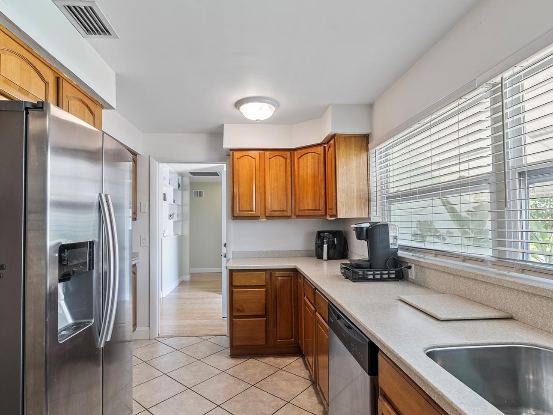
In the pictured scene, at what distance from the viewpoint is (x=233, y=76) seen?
2.41m

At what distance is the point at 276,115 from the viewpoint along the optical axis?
3303 mm

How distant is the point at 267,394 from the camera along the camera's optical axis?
2.43 metres

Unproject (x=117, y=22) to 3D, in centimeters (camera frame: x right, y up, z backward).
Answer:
(-84, 98, -172)

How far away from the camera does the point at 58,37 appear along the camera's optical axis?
1630 mm

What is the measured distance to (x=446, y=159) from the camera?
6.46 ft

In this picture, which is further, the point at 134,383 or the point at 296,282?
the point at 296,282

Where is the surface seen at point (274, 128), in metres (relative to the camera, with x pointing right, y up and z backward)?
(-0.02, 0.87, -3.60)

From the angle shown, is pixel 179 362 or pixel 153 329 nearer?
pixel 179 362

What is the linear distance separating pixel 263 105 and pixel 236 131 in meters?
0.78

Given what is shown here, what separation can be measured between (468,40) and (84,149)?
1.97 meters

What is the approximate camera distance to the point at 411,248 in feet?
7.99

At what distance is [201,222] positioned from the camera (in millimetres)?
7890

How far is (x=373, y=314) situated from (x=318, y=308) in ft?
2.87

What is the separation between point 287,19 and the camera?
5.67ft

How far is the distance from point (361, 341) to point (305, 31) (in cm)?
164

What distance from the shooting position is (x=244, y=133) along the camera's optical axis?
3.58 metres

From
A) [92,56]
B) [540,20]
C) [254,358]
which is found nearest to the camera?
[540,20]

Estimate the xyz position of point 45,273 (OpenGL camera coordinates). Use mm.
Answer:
(-835, -239, -1158)

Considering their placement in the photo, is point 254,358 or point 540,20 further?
point 254,358

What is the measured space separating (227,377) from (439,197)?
7.13 ft

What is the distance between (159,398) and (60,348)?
4.69ft

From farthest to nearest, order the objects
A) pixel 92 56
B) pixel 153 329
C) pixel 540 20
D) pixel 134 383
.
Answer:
pixel 153 329
pixel 134 383
pixel 92 56
pixel 540 20
